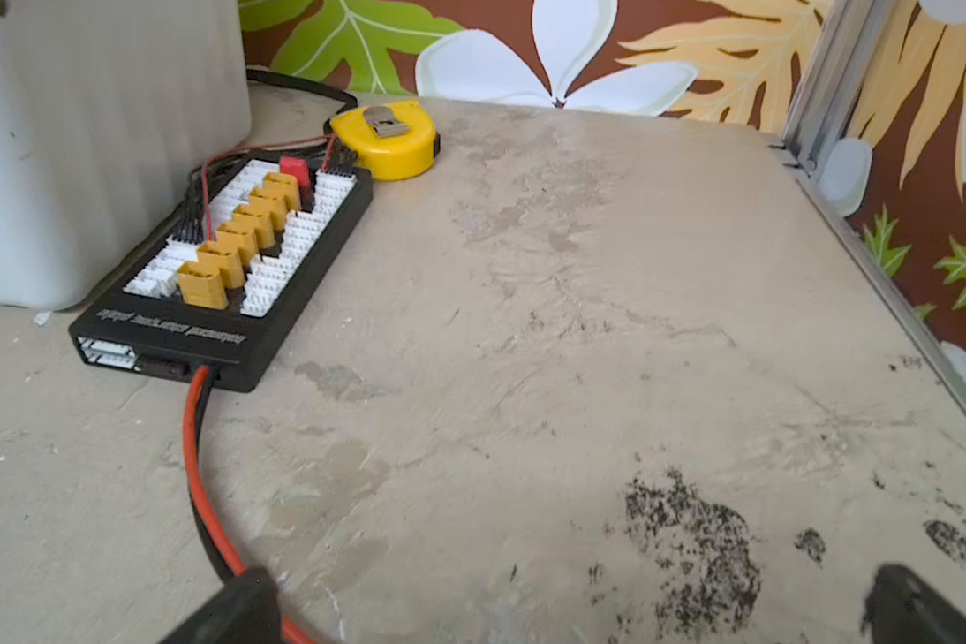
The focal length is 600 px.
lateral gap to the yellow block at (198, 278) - Left 15 cm
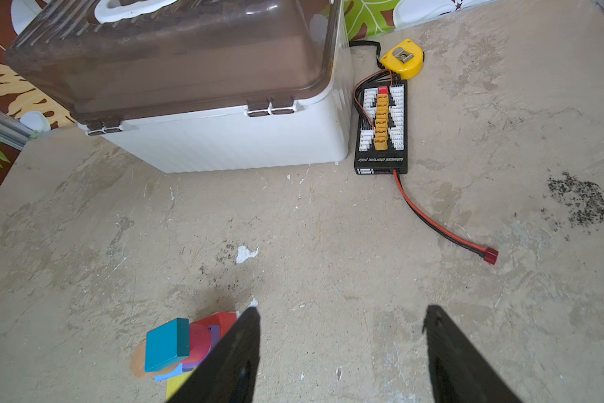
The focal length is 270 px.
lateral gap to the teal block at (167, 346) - Left 14 cm
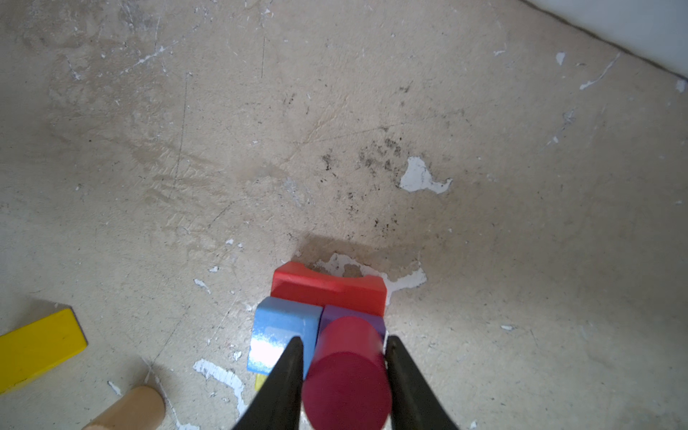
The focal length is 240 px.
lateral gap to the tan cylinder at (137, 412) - Left 12 cm
